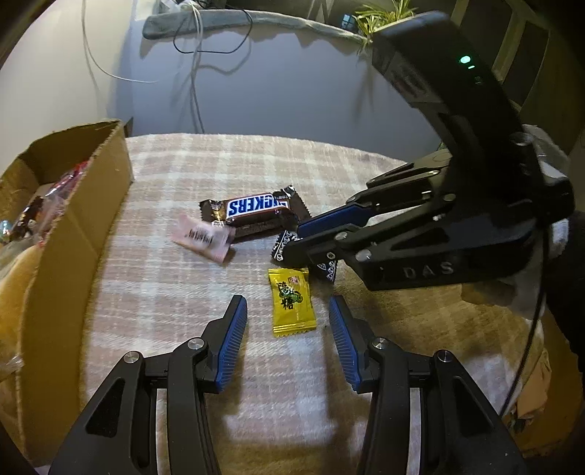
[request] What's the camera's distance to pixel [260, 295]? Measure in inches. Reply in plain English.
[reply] 5.8 inches or so.
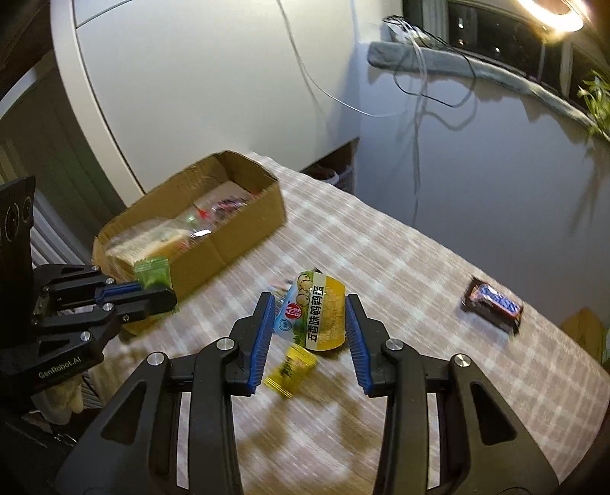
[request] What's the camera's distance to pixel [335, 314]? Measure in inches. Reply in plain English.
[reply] 4.4 inches or so.
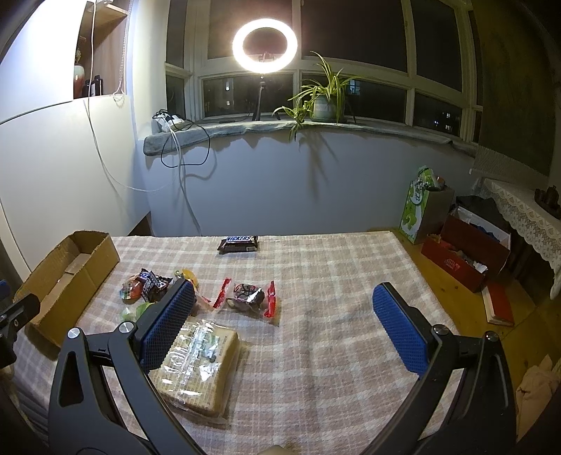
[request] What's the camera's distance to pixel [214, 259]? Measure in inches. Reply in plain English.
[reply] 15.2 inches or so.
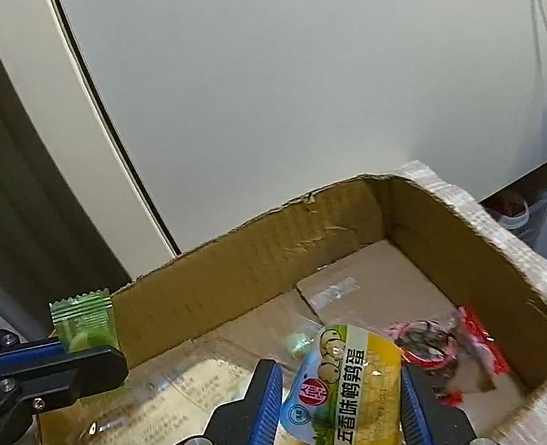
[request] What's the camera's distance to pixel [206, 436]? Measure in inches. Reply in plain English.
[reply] 3.3 inches or so.
